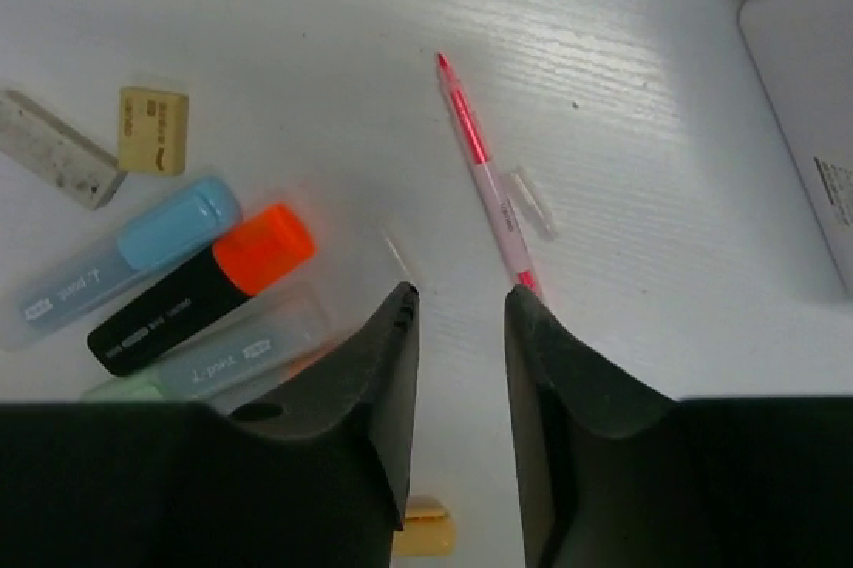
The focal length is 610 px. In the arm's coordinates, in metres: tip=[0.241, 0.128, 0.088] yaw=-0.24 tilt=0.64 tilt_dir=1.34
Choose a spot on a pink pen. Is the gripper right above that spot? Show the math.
Pink pen: at (509, 235)
Where the gripper would land: (464, 209)
Gap right in the picture ≈ 0.018 m
Gap up in the picture ≈ -0.010 m
Picture right, in the arm's axes = (cos(yaw), sin(yaw)) = (cos(-0.24), sin(-0.24)) = (0.971, -0.238)
Picture up, in the arm's axes = (-sin(yaw), cos(yaw)) = (0.238, 0.971)
Move = gap right × picture right + gap up × picture up = 0.018 × (0.971, -0.238) + (-0.010) × (0.238, 0.971) = (0.015, -0.014) m
Goal = tip + move = (0.241, 0.128) + (0.015, -0.014) = (0.256, 0.114) m
Length of the move = √(0.015² + (-0.014)²) = 0.021 m
Lined up (within 0.02 m)? 0.021 ≥ 0.02, so no
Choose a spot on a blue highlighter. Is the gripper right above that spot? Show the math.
Blue highlighter: at (200, 212)
Where the gripper would land: (464, 209)
Gap right in the picture ≈ -0.102 m
Gap up in the picture ≈ 0.003 m
Picture right, in the arm's axes = (cos(yaw), sin(yaw)) = (cos(-0.24), sin(-0.24)) = (0.971, -0.238)
Picture up, in the arm's axes = (-sin(yaw), cos(yaw)) = (0.238, 0.971)
Move = gap right × picture right + gap up × picture up = -0.102 × (0.971, -0.238) + 0.003 × (0.238, 0.971) = (-0.098, 0.027) m
Goal = tip + move = (0.241, 0.128) + (-0.098, 0.027) = (0.143, 0.155) m
Length of the move = √((-0.098)² + 0.027²) = 0.102 m
Lined up (within 0.02 m)? 0.102 ≥ 0.02, so no
